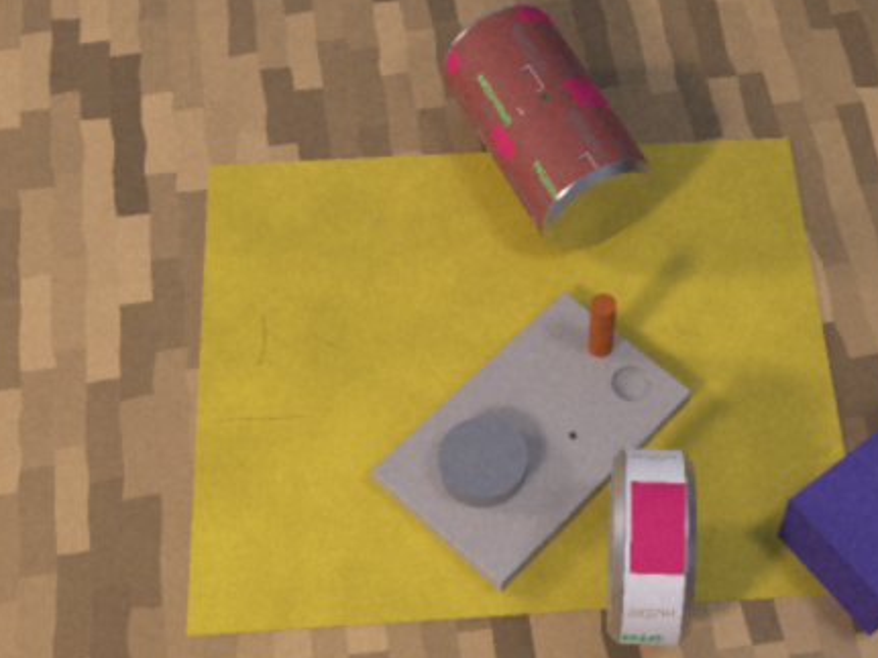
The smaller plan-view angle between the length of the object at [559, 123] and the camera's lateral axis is 64°.
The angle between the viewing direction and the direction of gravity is 30°.
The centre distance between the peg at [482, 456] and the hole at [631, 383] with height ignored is 8.5 cm.
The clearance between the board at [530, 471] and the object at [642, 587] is 1.5 cm.
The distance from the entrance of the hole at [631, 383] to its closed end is 0.4 cm.
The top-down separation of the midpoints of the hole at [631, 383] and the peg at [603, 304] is 2.5 cm.
